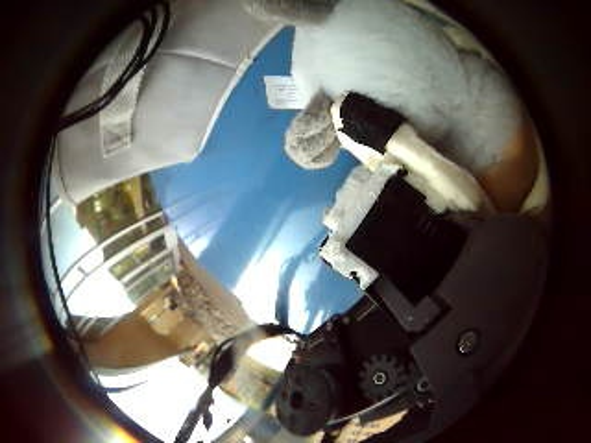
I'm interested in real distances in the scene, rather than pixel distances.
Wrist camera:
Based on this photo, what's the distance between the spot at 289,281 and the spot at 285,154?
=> Close to 14.0 centimetres.
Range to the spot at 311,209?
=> The depth is 11.1 centimetres.
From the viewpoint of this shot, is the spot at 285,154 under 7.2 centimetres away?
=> no
